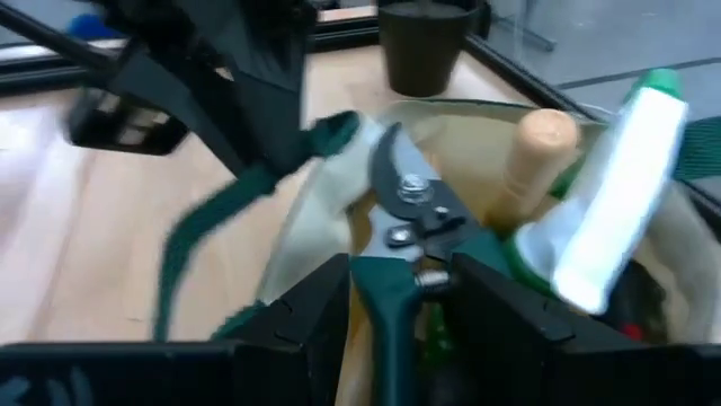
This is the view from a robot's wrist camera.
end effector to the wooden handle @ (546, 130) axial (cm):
1.0
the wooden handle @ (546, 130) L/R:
right
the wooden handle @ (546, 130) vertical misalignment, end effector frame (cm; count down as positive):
-3.9
